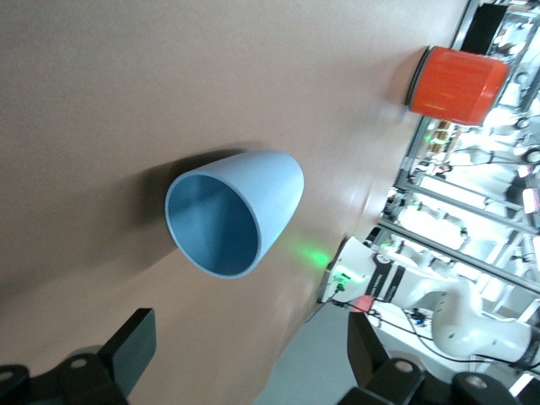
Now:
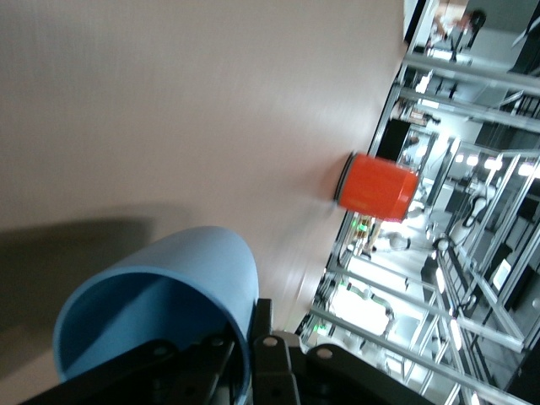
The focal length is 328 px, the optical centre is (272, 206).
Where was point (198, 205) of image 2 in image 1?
[271, 81]
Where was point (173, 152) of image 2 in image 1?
[247, 20]
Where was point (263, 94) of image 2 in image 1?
out of view
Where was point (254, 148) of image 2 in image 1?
[321, 27]
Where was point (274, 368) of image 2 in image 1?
on the gripper
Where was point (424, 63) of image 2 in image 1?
out of view
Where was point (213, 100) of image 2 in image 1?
out of view
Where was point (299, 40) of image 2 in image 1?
out of view
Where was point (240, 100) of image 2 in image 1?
out of view
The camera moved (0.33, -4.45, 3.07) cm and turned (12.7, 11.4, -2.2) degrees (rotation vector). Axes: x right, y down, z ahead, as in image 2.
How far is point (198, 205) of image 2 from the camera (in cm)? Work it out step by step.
Same point in image 1: (271, 81)
Lens distortion: small
Corrected for the turn = (271, 81) rotated by (-12.7, -11.4, 2.2) degrees = (210, 156)
Shift in y = 156 - 205 = -49 px
Pixels from centre = 156 - 206 = -50 px
Depth = (focal length · move down - pixels from centre · move ahead) / shift = (328 · (-4.45) - (-50) · 3.07) / (-49) = (-1459.6 - (-153.5)) / (-49) = -1306.1 / (-49) = 26.7 cm
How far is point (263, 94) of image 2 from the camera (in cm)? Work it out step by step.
Same point in image 1: out of view, so can't triangulate
Estimated depth ≈ 30.4 cm
